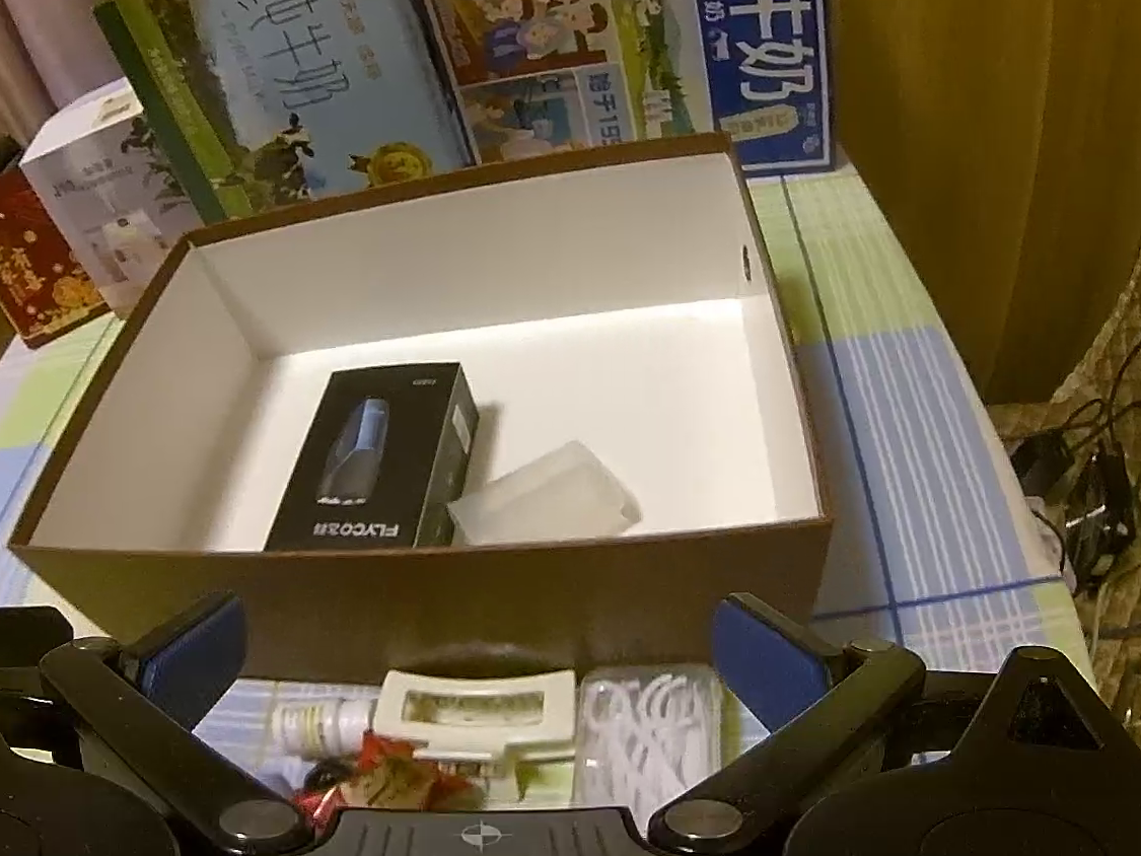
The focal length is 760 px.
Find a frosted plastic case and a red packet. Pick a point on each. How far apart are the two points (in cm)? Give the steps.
Frosted plastic case: pixel (554, 499), depth ~ 36.7 cm
Red packet: pixel (397, 773), depth ~ 26.8 cm
Gap across the image ~ 11.8 cm
Depth gap = 36.7 - 26.8 = 9.9 cm
Straight-line distance = sqrt(gap across the image**2 + depth gap**2) = sqrt(11.8**2 + 9.9**2) = 15.4 cm
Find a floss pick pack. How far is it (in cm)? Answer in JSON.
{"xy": [650, 722], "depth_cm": 27.8}
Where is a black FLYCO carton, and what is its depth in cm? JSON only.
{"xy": [381, 458], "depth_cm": 37.7}
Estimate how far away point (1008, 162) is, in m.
0.594
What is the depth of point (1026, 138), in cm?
57.1
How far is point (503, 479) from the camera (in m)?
0.382
